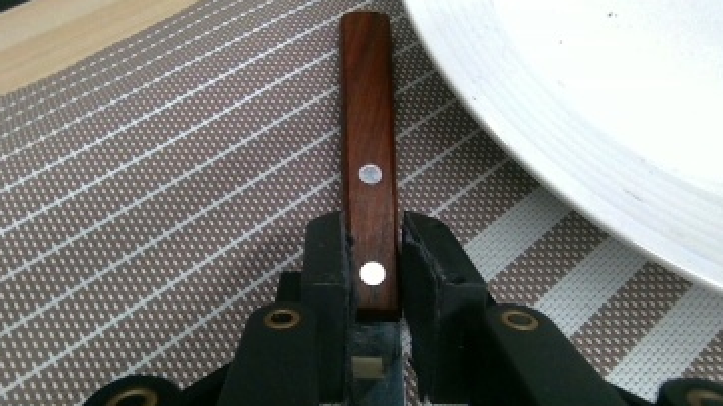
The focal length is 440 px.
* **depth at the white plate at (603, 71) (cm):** 13.6
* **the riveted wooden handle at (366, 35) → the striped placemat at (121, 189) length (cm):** 8.2
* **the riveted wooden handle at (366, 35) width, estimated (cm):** 1.2
